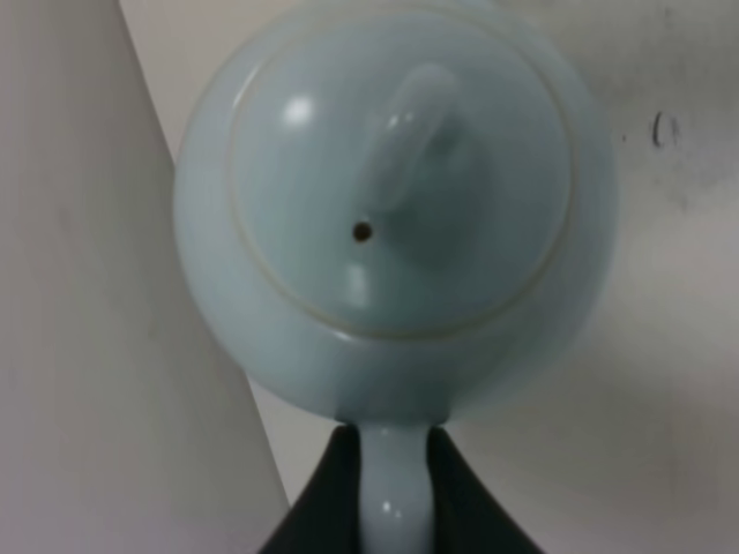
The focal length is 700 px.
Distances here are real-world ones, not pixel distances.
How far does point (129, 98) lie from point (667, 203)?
23.6cm

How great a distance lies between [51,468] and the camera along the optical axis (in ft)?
0.965

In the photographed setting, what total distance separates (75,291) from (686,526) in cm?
25.1

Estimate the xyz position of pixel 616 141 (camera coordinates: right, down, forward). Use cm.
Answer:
(5.9, -3.4, 17.2)

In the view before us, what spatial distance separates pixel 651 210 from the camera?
17.0 cm

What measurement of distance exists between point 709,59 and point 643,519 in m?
0.119

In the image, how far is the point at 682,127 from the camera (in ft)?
0.529

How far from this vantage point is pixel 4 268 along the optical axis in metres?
0.294

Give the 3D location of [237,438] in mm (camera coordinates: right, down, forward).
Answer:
(-62, 70, 315)

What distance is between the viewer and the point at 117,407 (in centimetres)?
30.8

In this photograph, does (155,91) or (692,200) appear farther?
(155,91)

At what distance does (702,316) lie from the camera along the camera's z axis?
0.168 m

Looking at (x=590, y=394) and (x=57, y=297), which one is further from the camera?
(x=57, y=297)

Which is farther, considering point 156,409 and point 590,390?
point 156,409

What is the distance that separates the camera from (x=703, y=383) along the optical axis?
0.172 meters

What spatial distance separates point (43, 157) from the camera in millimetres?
306

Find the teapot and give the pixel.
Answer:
[394,207]

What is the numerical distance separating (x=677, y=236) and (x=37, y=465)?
0.260m
